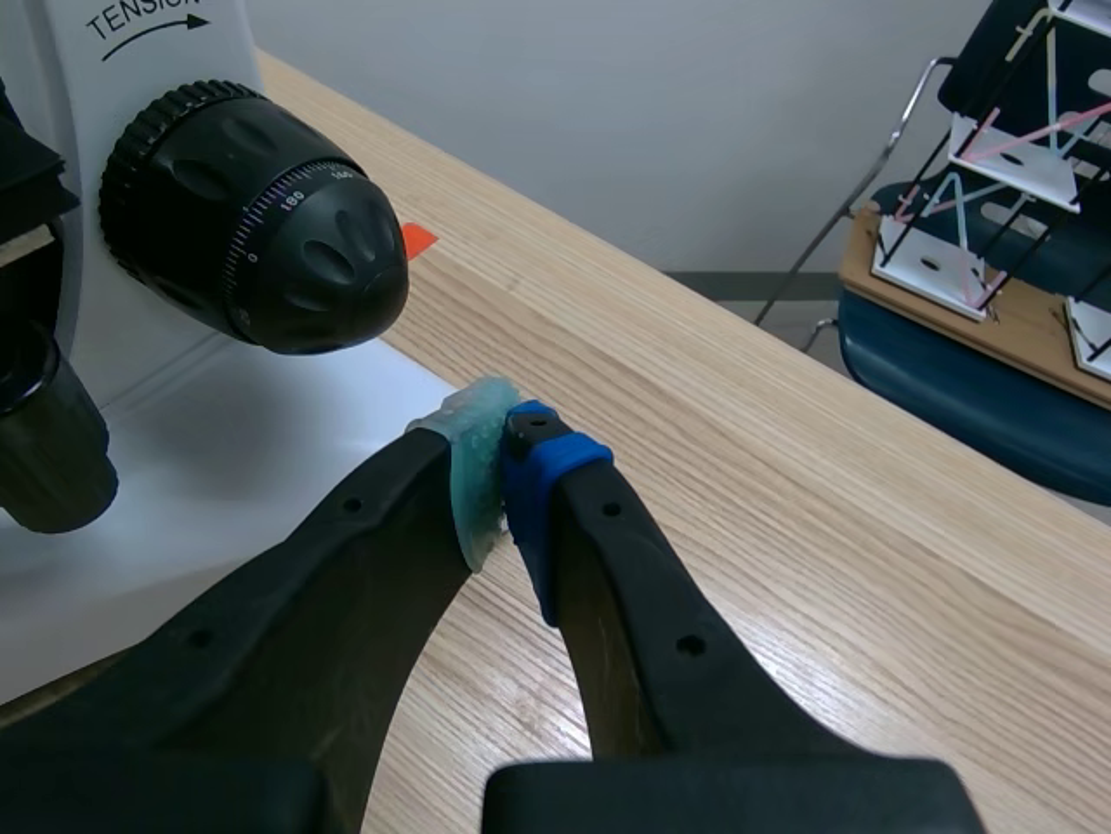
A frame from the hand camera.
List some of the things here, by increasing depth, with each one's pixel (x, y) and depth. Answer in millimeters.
1. white microscope: [205, 367], 209 mm
2. orange paper piece: [417, 238], 363 mm
3. blue chair: [1035, 430], 829 mm
4. brown wooden board: [1028, 334], 909 mm

